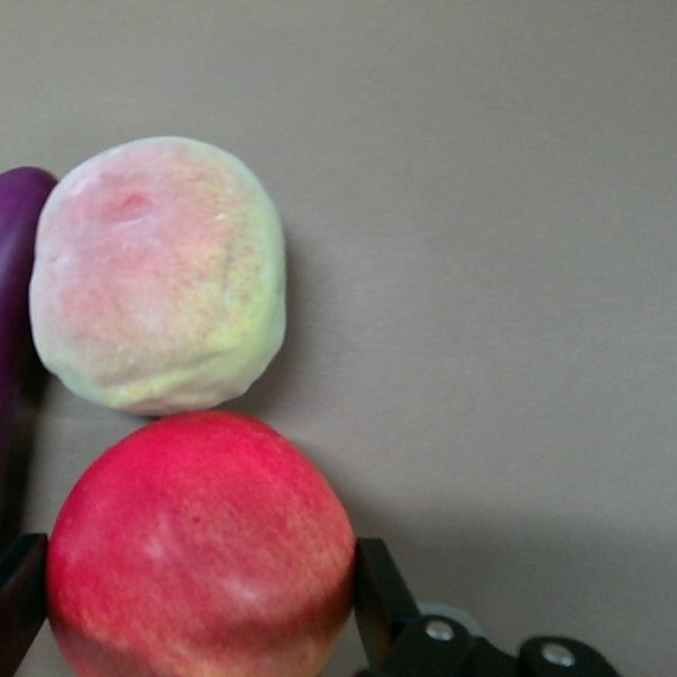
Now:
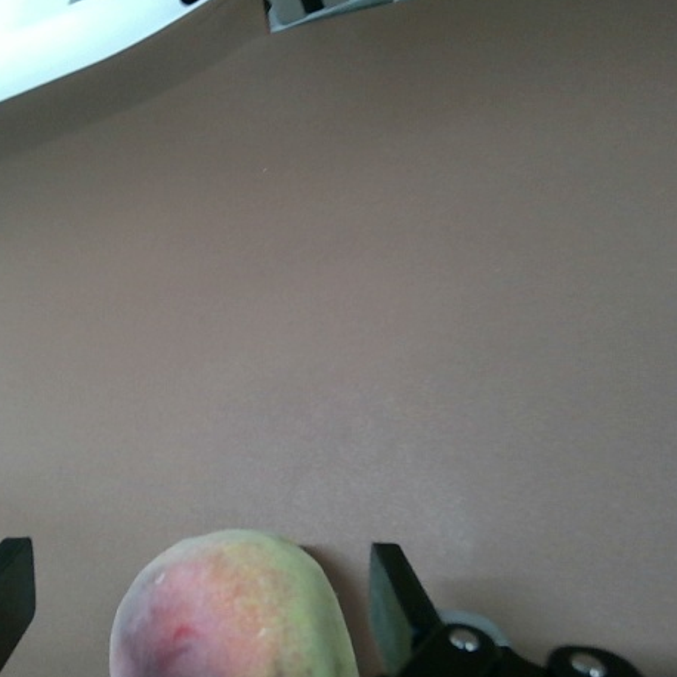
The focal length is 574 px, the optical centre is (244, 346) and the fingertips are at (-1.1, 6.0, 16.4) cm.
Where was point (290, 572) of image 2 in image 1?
[254, 185]
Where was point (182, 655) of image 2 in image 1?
[130, 221]
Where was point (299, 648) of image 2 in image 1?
[252, 245]
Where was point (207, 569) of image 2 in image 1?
[171, 152]
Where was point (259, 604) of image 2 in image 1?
[222, 194]
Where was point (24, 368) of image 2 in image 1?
out of view
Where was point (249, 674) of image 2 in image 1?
[199, 247]
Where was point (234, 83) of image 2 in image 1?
out of view
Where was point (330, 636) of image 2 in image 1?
[277, 254]
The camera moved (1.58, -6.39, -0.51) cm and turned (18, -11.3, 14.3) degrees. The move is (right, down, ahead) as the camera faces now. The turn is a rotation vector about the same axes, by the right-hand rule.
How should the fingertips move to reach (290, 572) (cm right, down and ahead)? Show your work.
Match in image 1: (254, 185)
Lens distortion: small
Without the rotation = (254, 185) rotated by (-18, 11.3, -14.3) degrees = (349, 355)
Shift in y = 355 - 572 = -217 px
Pixels from centre = 355 - 346 = 9 px
Depth = (focal length * move down - pixels from centre * move ahead) / shift = (574 * (-6.39) - 9 * (-0.51)) / (-217) = (-3667.86 - (-4.59)) / (-217) = -3663.27 / (-217) = 16.9 cm
Right of the camera = (x - centre x) * depth / focal length = (290 - 244) * 16.9 / 574 = 1.4 cm
Down from the camera = (y - centre y) * depth / focal length = (572 - 346) * 16.9 / 574 = 6.7 cm
From the fingertips = (right, down, depth) - fingertips = (1.4, 6.7, 16.9) - (-1.1, 6.0, 16.4) = (2.5, 0.7, 0.5) cm
Between the fingers? maybe
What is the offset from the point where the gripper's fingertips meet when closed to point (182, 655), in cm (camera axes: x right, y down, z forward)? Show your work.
Match in image 1: (130, 221)
Lens distortion: small
Without the rotation = (130, 221) rotated by (-18, 11.3, -14.3) degrees = (241, 420)
Shift in y = 420 - 655 = -235 px
Pixels from centre = 420 - 346 = 74 px
Depth = (focal length * move down - pixels from centre * move ahead) / shift = (574 * (-6.39) - 74 * (-0.51)) / (-235) = (-3667.86 - (-37.74)) / (-235) = -3630.12 / (-235) = 15.4 cm
Right of the camera = (x - centre x) * depth / focal length = (182 - 244) * 15.4 / 574 = -1.7 cm
Down from the camera = (y - centre y) * depth / focal length = (655 - 346) * 15.4 / 574 = 8.3 cm
From the fingertips = (right, down, depth) - fingertips = (-1.7, 8.3, 15.4) - (-1.1, 6.0, 16.4) = (-0.6, 2.3, -1.0) cm
Between the fingers? no
